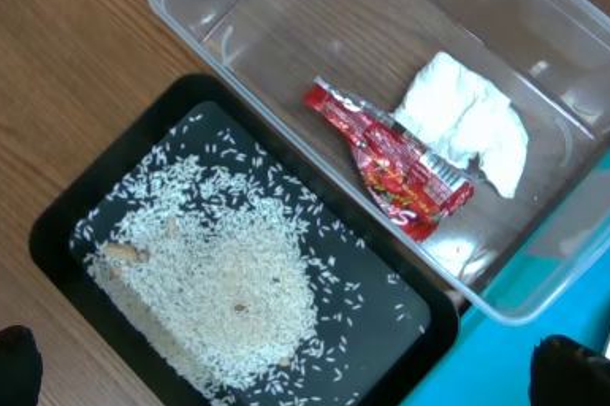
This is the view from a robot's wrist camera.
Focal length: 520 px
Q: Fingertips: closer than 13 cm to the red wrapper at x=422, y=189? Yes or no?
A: no
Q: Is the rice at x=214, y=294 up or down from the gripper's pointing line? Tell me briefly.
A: The gripper should go down.
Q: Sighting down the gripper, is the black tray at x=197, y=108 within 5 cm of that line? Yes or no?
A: no
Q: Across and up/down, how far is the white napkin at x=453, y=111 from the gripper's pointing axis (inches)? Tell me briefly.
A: Shift 4.7 in right and 2.0 in down.
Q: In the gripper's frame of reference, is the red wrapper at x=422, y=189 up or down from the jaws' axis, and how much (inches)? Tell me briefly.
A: Shift 3.8 in down.
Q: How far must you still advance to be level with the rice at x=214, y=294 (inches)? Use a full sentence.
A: To be level with the rice at x=214, y=294, the gripper must still advance 9.6 in.
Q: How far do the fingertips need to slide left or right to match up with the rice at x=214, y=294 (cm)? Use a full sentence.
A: The sideways correction needed to align the end effector with the rice at x=214, y=294 is 5.7 cm left.
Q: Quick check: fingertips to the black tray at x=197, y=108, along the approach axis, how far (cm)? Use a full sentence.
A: The forward offset of the black tray at x=197, y=108 from the gripper's fingertips along the tool axis is 33.0 cm.
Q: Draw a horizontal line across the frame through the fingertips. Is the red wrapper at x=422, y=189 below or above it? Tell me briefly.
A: The red wrapper at x=422, y=189 appears above the fingertips in the frame.
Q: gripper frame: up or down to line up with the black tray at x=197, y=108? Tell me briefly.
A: The gripper should go down.
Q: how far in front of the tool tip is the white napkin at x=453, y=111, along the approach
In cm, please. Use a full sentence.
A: The fingertips would draw even with the white napkin at x=453, y=111 after a forward move of 28.4 cm.
